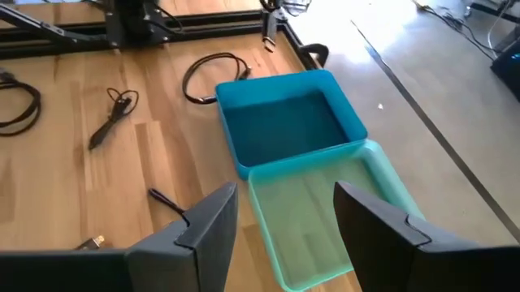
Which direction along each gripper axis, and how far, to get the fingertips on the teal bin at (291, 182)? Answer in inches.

1.5 right, 7.1 down, 13.3 forward

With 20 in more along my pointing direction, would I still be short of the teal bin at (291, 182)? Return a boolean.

false

